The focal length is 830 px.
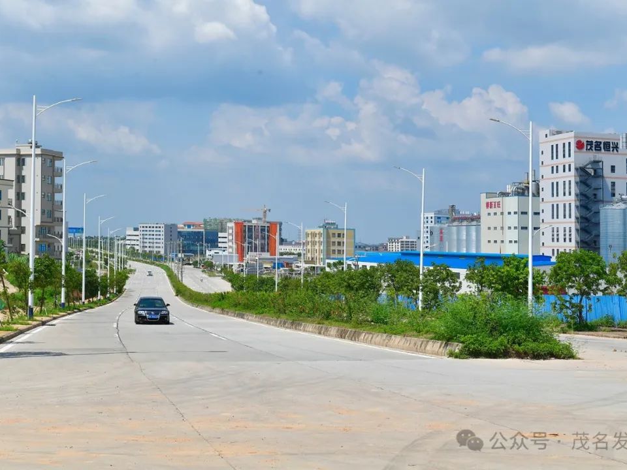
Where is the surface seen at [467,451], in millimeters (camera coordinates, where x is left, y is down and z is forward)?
(-1659, 2335, 8970)

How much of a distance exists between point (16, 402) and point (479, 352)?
1191 cm

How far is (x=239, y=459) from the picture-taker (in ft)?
28.0

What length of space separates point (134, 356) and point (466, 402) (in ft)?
36.1

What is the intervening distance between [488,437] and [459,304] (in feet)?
39.1

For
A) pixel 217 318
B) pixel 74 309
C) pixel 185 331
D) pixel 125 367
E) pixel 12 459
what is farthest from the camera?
pixel 74 309

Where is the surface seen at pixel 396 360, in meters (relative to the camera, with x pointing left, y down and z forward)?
(-2.04, 3.09, 20.56)

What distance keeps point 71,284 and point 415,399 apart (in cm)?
5923

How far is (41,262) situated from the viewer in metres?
51.0

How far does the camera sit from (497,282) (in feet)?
136

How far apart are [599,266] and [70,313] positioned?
37324mm

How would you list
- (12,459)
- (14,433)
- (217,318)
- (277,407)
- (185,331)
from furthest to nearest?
(217,318) > (185,331) > (277,407) > (14,433) > (12,459)

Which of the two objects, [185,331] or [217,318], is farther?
[217,318]

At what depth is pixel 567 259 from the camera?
133 feet

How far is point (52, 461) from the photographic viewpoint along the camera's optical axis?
325 inches

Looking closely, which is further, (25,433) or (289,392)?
(289,392)

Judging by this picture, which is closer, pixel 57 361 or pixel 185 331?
pixel 57 361

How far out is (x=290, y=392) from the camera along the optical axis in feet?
45.5

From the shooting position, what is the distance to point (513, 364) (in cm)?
1907

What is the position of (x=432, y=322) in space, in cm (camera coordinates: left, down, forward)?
(-346, 257, 2430)

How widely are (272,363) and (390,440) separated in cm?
997

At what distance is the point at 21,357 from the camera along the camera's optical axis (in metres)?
20.6

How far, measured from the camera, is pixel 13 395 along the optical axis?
1313cm
